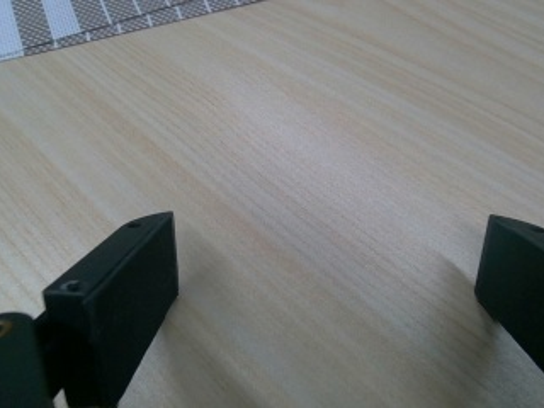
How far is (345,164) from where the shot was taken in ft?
0.397

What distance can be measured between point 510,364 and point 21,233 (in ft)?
0.464

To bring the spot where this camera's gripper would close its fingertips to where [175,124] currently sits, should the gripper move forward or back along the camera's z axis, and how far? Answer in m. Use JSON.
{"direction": "forward", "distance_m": 0.019}

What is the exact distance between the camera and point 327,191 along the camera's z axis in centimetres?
11.6

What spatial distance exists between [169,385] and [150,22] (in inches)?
5.50

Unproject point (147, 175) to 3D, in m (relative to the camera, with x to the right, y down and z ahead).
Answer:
(-0.040, -0.009, 0.122)

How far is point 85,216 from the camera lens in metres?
0.115

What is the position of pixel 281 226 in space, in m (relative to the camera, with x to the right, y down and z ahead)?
(0.003, 0.007, 0.111)

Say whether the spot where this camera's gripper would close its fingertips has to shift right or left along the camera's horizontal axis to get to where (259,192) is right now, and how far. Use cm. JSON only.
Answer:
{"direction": "left", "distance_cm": 1.8}

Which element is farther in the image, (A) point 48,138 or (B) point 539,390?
(A) point 48,138

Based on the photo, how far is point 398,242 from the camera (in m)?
0.108

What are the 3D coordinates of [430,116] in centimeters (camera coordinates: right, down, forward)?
(5.7, -3.1, 12.9)

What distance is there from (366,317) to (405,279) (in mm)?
16

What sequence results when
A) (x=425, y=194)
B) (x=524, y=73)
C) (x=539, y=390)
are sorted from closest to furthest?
(x=539, y=390) → (x=425, y=194) → (x=524, y=73)

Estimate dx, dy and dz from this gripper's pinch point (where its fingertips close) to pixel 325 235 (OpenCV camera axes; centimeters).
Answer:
(0.2, 0.3, -0.2)

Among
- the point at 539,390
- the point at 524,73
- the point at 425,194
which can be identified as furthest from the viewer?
the point at 524,73

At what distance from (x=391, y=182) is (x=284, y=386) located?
0.068 metres

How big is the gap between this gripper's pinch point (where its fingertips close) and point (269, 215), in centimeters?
1.5

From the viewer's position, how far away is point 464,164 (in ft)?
0.392

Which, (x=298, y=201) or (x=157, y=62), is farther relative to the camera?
(x=157, y=62)

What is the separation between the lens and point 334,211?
0.113 m

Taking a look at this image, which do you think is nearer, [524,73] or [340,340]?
[340,340]

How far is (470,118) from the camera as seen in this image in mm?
128

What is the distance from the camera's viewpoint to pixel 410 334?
0.313ft

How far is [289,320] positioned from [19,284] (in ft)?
0.249

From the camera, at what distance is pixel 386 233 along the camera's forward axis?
0.109 meters
